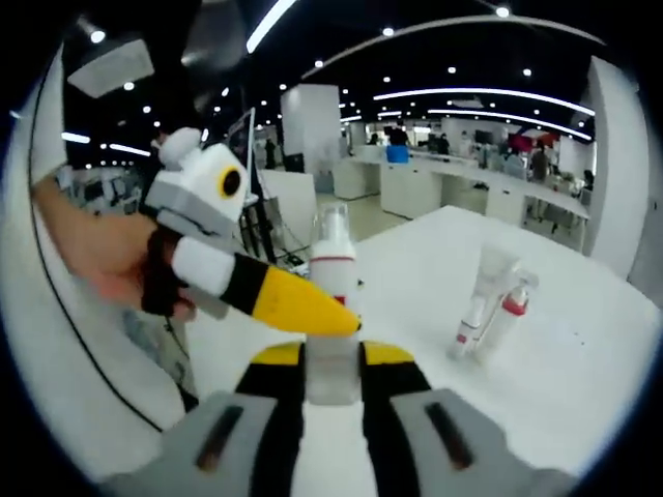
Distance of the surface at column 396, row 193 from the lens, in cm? It's about 283.1 cm away.
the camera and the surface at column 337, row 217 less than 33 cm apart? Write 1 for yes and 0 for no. 1
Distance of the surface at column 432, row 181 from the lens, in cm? Approximately 236.7 cm.
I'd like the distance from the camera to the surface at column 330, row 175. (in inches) Around 166.5 in.
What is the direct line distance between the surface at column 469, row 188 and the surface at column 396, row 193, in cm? Best guess: 277.9 cm.
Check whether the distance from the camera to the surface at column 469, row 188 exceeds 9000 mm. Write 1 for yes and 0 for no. 0
